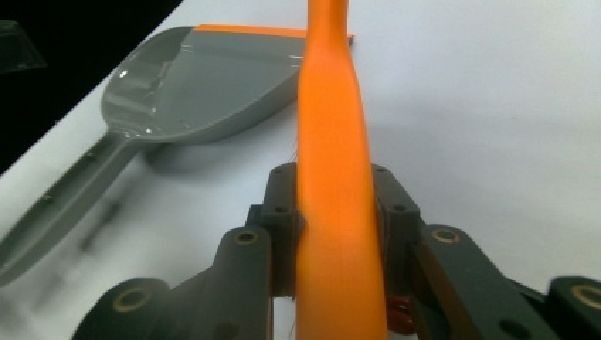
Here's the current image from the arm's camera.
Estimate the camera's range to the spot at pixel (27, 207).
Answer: Somewhere near 0.250 meters.
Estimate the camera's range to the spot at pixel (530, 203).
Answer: Somewhere near 0.130 meters.
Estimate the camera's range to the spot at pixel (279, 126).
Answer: Somewhere near 0.204 meters.
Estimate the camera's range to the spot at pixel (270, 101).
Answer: Somewhere near 0.189 meters.
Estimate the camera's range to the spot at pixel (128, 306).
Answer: Somewhere near 0.055 meters.
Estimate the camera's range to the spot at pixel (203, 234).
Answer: Somewhere near 0.177 meters.
